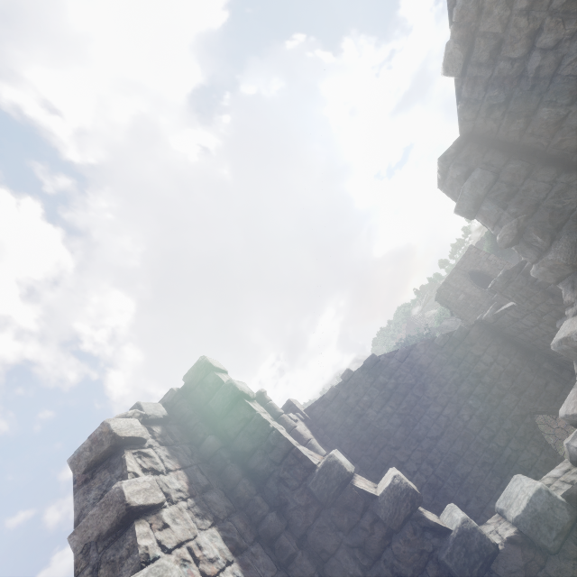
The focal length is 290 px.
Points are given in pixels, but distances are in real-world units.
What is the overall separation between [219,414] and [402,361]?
34.2ft

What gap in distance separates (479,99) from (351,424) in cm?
1255

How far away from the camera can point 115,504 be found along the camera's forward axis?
3215mm

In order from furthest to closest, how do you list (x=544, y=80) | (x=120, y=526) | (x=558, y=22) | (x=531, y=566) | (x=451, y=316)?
(x=451, y=316) > (x=544, y=80) > (x=558, y=22) > (x=531, y=566) > (x=120, y=526)

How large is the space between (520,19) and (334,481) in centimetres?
795

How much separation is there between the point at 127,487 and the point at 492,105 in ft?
28.8

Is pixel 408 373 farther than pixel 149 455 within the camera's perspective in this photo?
Yes

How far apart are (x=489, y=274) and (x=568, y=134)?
94.8ft

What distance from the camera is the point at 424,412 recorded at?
12.6 m

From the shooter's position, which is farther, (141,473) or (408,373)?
(408,373)

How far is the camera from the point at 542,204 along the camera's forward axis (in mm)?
5566

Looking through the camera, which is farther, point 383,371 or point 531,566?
point 383,371

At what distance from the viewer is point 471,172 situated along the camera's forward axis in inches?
247

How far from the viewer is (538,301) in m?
8.93

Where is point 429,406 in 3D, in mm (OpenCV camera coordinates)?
(6171, 5145, 12617)

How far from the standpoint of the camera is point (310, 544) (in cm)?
453

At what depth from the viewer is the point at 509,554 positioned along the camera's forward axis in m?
3.83

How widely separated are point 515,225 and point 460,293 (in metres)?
27.8

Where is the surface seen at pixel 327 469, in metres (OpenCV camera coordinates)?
(0.65, 3.02, 4.82)

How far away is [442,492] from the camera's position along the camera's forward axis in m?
11.4

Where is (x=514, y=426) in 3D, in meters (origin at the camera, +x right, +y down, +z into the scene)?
(9.01, 5.52, 11.52)

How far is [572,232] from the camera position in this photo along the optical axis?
5.18 m

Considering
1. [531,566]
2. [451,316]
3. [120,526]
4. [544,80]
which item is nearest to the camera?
[120,526]
